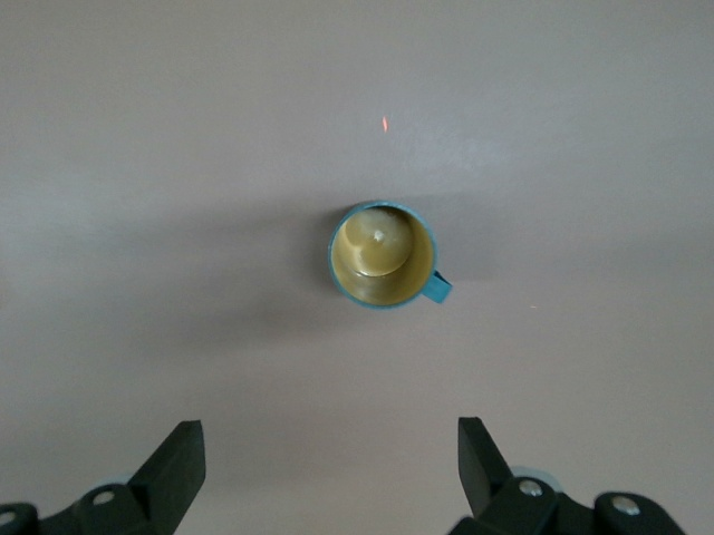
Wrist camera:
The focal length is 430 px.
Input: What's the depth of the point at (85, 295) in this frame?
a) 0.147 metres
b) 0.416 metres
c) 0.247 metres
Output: b)
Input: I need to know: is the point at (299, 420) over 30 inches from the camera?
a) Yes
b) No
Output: b)
